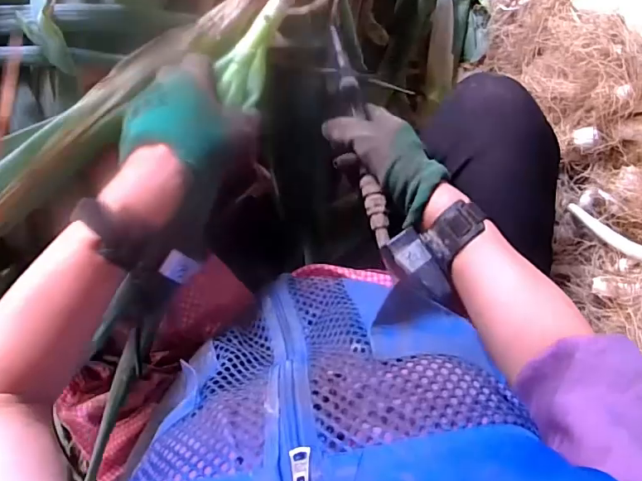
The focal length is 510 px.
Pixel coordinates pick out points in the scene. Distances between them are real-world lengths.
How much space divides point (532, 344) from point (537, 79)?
43.8 centimetres

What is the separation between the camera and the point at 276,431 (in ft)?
0.80

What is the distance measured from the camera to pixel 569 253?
623 millimetres

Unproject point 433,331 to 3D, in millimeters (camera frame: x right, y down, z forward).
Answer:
(75, 59, 327)

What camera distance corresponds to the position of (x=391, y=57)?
871 millimetres

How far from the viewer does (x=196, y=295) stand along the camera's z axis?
45.9 centimetres

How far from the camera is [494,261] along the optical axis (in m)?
0.42

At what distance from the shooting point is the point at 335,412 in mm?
257

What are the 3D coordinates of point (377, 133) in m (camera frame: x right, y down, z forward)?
(0.055, -0.099, 0.472)

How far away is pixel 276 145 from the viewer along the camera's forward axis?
2.066 feet

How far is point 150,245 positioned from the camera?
0.34 m

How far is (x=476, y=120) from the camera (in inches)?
19.46

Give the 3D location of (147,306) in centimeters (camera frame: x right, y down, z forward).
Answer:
(-13.3, 5.3, 37.9)

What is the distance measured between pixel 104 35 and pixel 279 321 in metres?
0.29
